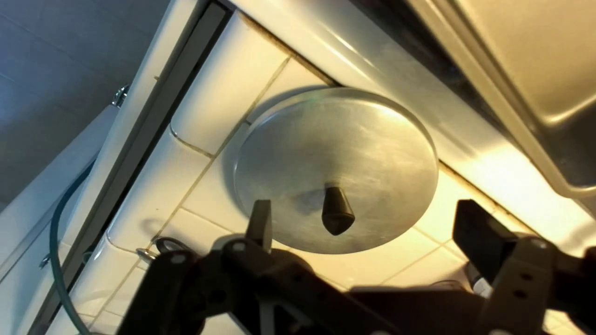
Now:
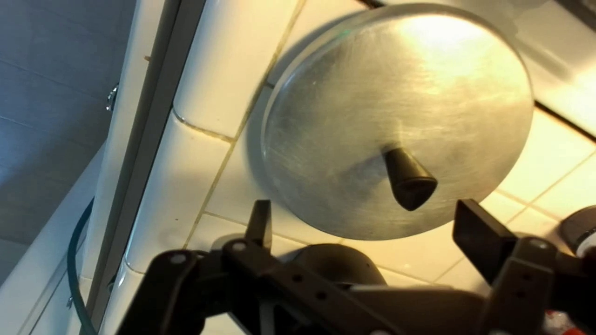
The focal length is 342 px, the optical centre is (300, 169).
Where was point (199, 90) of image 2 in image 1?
[193, 116]
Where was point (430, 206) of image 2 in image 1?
[357, 234]
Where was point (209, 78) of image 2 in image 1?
[202, 109]
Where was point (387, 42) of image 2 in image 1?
[335, 113]
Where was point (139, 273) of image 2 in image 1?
[119, 249]
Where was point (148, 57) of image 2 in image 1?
[156, 77]
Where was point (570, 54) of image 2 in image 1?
[477, 142]
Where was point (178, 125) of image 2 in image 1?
[171, 137]
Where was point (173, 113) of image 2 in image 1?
[169, 128]
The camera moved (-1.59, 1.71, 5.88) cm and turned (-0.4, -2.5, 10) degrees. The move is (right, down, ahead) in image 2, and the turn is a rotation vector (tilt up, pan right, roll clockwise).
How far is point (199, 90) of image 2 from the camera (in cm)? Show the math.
In image 1: (193, 116)
Lens distortion: small
Without the rotation = (193, 116) rotated by (0.4, 2.5, -10) degrees = (201, 132)
Shift in y = 132 - 90 = 42 px
Pixels from centre = 132 - 169 = -37 px
Depth = (focal length * move down - pixels from centre * move ahead) / shift = (342 * 1.71 - (-37) * 5.88) / 42 = (584.82 - (-217.56)) / 42 = 802.38 / 42 = 19.1 cm
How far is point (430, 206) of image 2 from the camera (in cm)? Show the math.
In image 1: (357, 234)
Lens distortion: small
Without the rotation = (357, 234) rotated by (0.4, 2.5, -10) degrees = (383, 220)
Shift in x = 383 - 430 = -47 px
Pixels from centre = 383 - 300 = 83 px
Depth = (focal length * move right - pixels from centre * move ahead) / shift = (342 * (-1.59) - 83 * 5.88) / (-47) = (-543.78 - 488.04) / (-47) = -1031.82 / (-47) = 22.0 cm
